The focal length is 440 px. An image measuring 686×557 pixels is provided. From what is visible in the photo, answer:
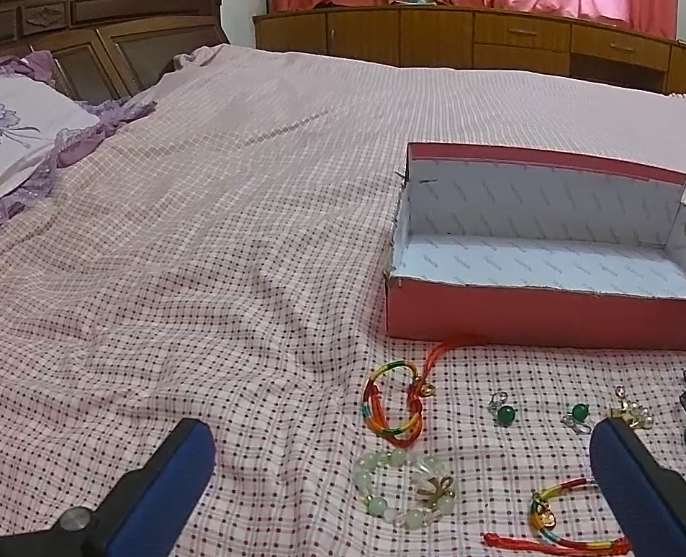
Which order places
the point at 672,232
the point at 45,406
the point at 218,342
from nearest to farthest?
the point at 45,406 < the point at 218,342 < the point at 672,232

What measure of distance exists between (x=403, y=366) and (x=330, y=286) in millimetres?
94

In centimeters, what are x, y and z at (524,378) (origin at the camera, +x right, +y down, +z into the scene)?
(10.6, 5.8, 23.9)

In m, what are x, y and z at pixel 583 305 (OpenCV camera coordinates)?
(0.143, 0.015, 0.236)

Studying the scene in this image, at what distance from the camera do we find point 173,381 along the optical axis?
9.67 inches

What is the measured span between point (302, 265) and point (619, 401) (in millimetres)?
254

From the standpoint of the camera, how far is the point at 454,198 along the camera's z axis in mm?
392

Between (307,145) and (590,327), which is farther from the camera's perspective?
(307,145)

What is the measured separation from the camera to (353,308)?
0.30 meters

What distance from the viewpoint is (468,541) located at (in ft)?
0.50

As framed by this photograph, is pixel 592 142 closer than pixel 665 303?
No

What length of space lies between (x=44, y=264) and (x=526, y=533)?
18.74 inches

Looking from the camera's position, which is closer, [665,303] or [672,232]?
[665,303]

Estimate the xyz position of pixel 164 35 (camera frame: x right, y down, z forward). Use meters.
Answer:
(-0.601, -0.789, 1.204)

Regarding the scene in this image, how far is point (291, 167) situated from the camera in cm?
55.8

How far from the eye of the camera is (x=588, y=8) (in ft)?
6.52

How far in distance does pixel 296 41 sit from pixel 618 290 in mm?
2247

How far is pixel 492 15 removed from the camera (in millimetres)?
1877

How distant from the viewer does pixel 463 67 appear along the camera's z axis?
6.640ft

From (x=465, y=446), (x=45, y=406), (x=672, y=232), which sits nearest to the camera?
(x=465, y=446)

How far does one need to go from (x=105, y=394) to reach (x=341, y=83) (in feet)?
3.15

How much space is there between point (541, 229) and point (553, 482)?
275mm

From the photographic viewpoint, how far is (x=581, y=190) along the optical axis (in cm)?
35.6
